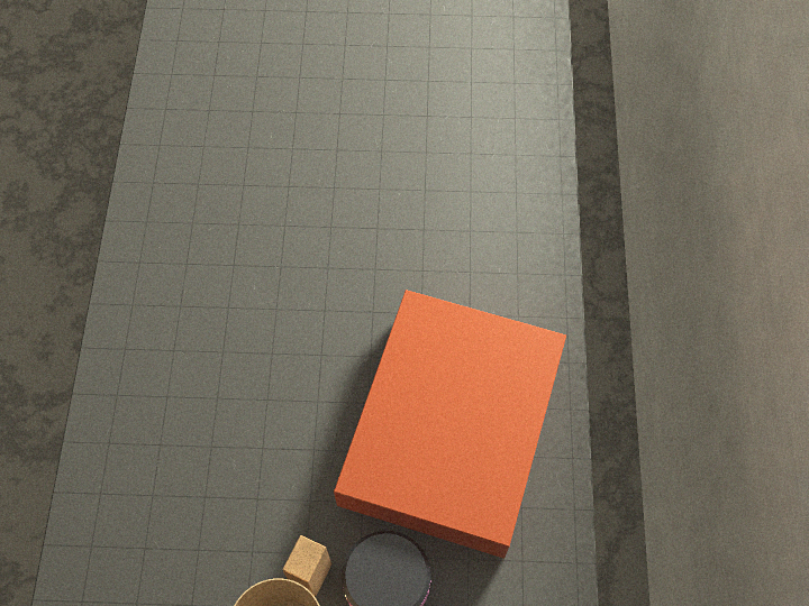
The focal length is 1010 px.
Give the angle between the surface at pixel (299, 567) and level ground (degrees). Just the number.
0
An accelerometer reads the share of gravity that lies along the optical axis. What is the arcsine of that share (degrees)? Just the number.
64
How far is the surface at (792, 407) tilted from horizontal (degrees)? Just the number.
90
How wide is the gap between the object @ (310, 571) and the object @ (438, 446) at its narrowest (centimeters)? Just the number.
5
